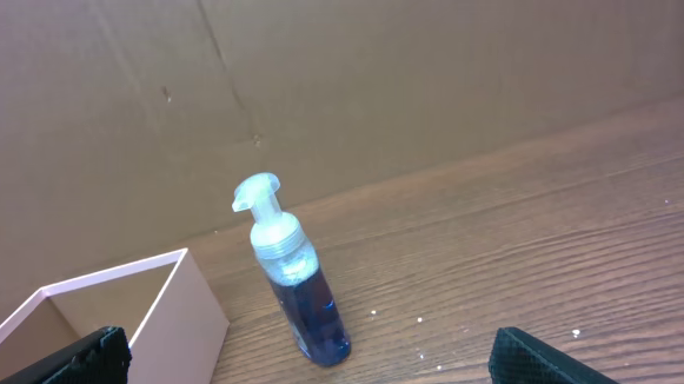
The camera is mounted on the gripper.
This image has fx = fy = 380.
[request] Give me the side offset to the bottle at (x=281, y=246), measured from the fingertips.
[reply] 0.7 in to the left.
[request] By how much should the gripper move forward to bring its tips level with the bottle at (x=281, y=246)?
Options: 6.9 in | 59.1 in | 28.9 in | 14.2 in
[reply] 6.9 in
